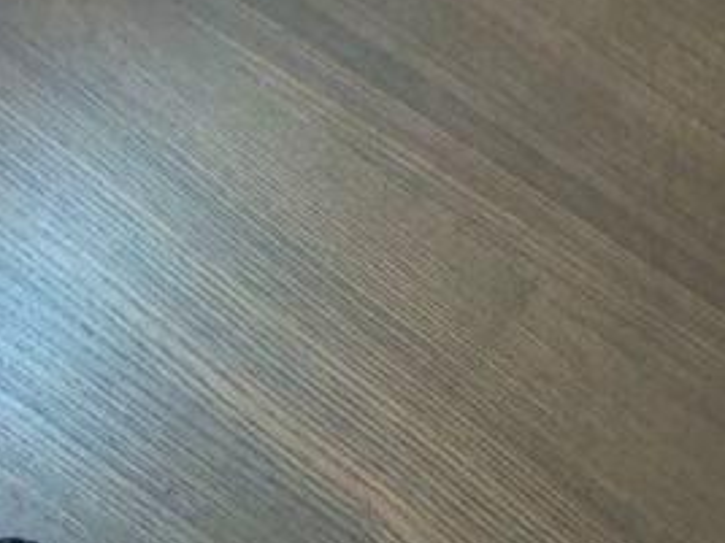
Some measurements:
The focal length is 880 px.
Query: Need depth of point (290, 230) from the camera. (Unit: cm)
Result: Approx. 29.5 cm.
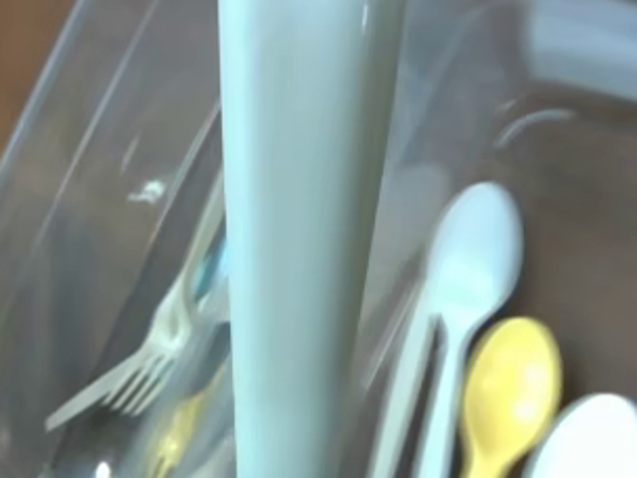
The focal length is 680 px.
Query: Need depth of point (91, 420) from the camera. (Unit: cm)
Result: Approx. 34.0 cm.
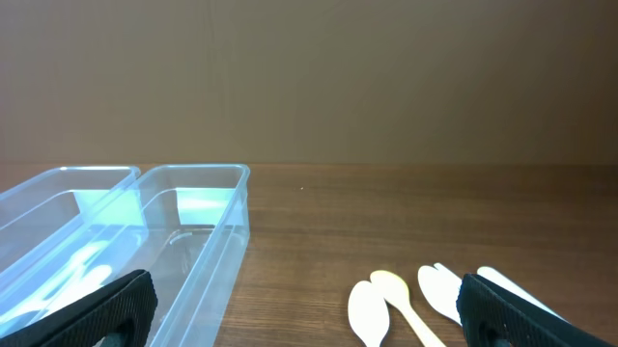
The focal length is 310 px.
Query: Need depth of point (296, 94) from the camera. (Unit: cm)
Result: Approx. 57.1 cm.
